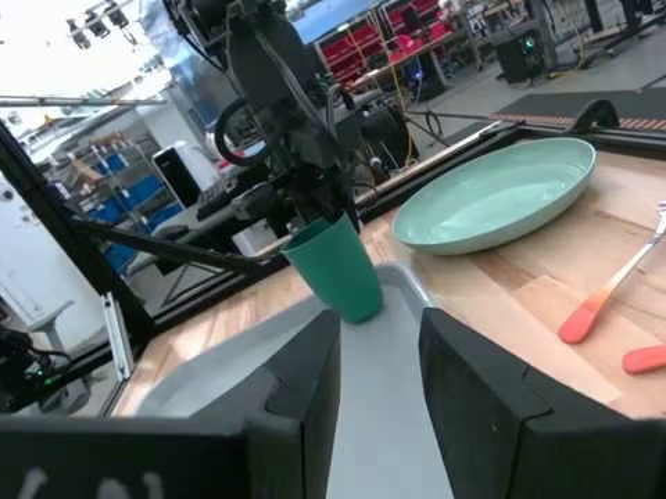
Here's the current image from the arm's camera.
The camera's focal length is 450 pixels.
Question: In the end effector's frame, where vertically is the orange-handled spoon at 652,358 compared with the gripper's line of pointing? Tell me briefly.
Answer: About 10.3 centimeters down.

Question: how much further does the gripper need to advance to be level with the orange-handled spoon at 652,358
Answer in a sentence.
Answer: It's 14.0 centimeters.

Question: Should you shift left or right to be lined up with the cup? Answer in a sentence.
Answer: It's left for the cup.

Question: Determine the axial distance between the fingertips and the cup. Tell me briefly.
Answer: 32.7 centimeters or so.

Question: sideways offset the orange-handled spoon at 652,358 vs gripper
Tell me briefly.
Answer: Probably 18.4 centimeters to the right.

